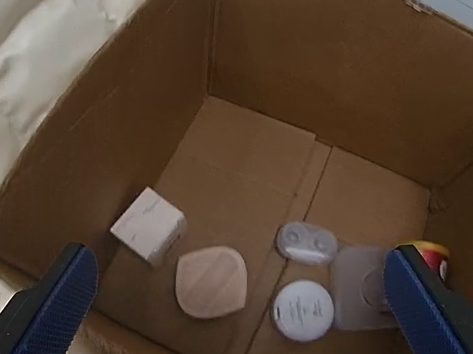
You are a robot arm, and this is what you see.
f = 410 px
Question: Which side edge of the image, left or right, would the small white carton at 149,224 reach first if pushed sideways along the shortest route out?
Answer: Left

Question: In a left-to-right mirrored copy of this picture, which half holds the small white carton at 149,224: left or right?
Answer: Right

